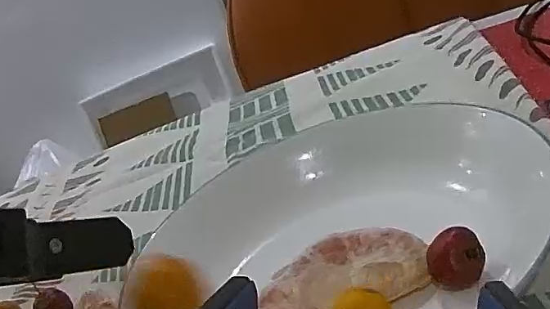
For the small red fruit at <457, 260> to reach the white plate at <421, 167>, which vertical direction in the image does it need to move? up
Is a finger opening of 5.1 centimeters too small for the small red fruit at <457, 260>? no
